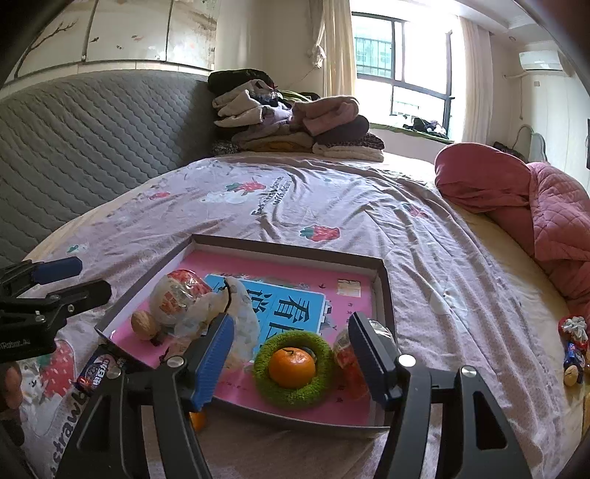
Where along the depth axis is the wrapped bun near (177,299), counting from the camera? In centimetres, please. Looks like 21.1 centimetres.
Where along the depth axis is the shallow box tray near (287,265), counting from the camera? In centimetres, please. Looks like 32.9 centimetres.
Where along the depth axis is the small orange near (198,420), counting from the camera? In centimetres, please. Looks like 13.0 centimetres.
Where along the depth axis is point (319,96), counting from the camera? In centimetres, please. Looks like 214.0 centimetres.
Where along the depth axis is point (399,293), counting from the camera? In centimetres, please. Looks like 28.4 centimetres.
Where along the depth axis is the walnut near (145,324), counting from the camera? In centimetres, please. Looks like 19.1 centimetres.
